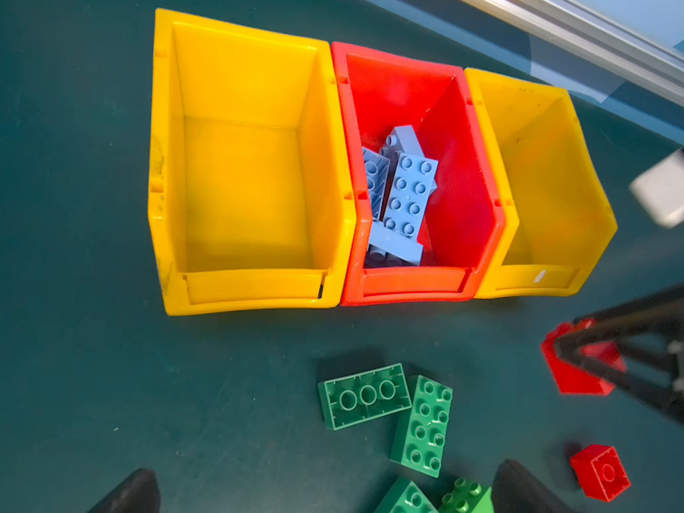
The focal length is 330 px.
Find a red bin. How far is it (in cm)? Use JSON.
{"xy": [392, 89], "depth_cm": 28.1}
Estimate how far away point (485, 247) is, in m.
0.252
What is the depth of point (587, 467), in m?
0.280
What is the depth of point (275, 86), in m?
0.270
